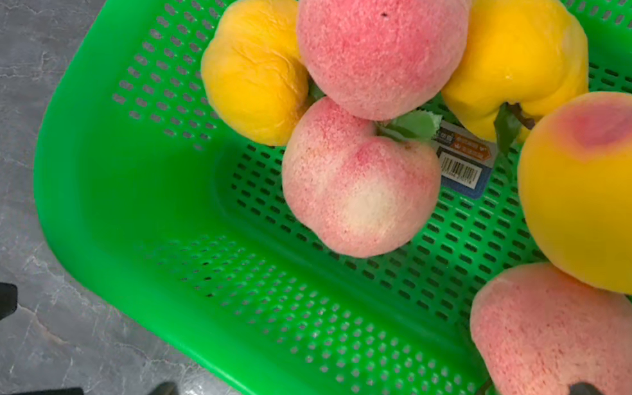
Give me the depth of the pink peach located at <555, 347>. No need to be exact.
Answer:
Approx. 7 in
what is distance of the point at <488, 30> to the camera
No need to be exact.
Answer:
Approx. 7 in
how far is it the pink peach located at <555, 347> to the point at <225, 184>
No need to be exact.
Answer:
Approx. 8 in
So how far away from us is the point at <421, 347> in this picture? No need to be exact.
Answer:
Approx. 9 in
Estimate the distance from the camera to the point at <598, 158>. No need to be exact.
Answer:
Approx. 6 in
Could you figure out which of the point at <133, 183> and the point at <605, 139> is farther away?
Answer:
The point at <133, 183>
whats closer to the camera the point at <225, 184> or the point at <283, 359>
Answer:
The point at <283, 359>
how far between the point at <488, 30> and the point at <283, 359>
No need to be exact.
Answer:
Approx. 6 in
